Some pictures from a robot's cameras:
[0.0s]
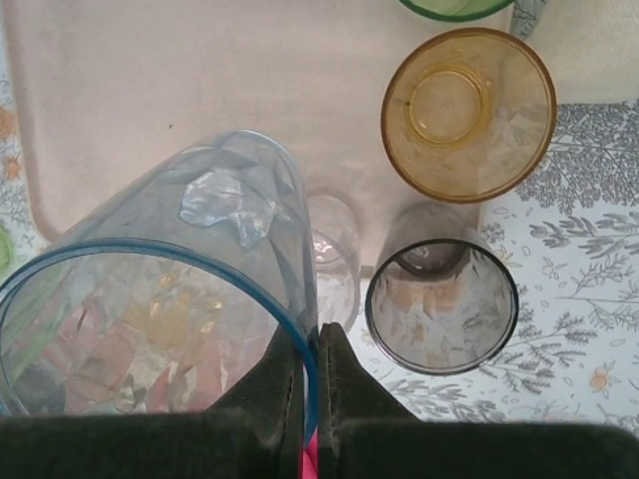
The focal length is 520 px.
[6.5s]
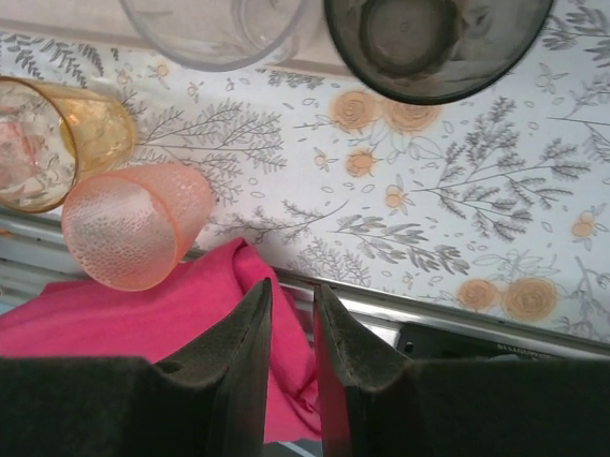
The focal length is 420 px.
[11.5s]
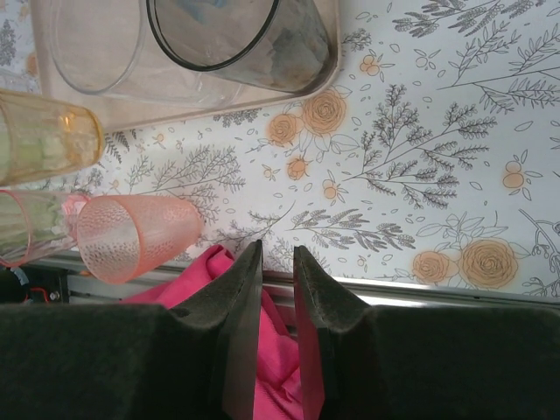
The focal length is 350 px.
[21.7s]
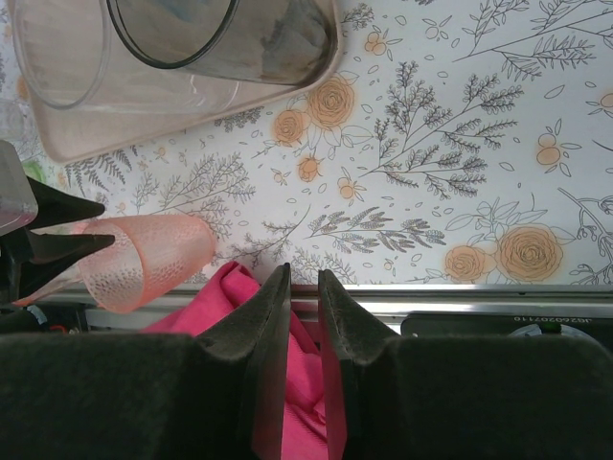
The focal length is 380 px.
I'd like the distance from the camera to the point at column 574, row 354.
about 35 mm
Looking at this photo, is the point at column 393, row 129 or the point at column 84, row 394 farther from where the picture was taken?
the point at column 393, row 129
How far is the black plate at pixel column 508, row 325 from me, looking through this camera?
about 262 mm
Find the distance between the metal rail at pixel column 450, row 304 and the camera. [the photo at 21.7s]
about 284 mm
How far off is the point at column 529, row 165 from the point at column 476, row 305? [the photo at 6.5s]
about 116 mm
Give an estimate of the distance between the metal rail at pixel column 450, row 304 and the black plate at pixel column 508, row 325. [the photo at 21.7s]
about 40 mm
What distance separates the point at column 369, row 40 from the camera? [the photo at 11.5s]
about 279 mm
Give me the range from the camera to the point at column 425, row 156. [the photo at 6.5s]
about 312 mm
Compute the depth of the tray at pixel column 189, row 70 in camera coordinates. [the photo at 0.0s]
about 405 mm
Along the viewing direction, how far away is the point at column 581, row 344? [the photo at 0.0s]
about 423 mm
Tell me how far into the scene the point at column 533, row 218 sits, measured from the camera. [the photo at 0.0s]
about 400 mm
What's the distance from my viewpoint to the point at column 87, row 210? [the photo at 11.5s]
about 294 mm
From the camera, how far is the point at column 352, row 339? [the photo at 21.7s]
about 79 mm
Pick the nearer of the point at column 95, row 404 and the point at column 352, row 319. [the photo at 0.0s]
the point at column 95, row 404
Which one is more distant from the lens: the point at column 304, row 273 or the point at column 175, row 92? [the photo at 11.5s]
the point at column 175, row 92
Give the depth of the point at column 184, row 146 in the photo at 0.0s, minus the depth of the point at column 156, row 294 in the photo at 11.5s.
71 mm
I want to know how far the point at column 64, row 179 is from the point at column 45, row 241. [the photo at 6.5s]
about 69 mm
